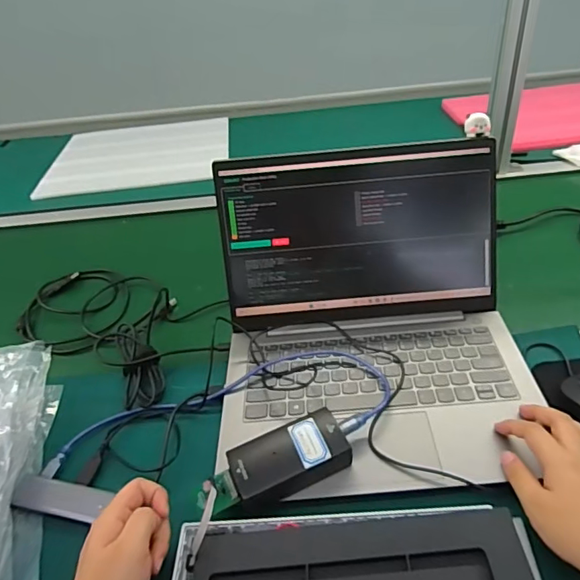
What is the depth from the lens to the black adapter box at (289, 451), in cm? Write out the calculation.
Edge pixels: (232, 485), (343, 434)
Actual size across the view ≈ 11.1 cm
Size in pixels = √((343 − 232)² + (485 − 434)²) = 122 px
Focal length ≈ 490 px
Depth = focal length × actual size / size in pixels = 490 × 11.1 / 122 = 44.6 cm
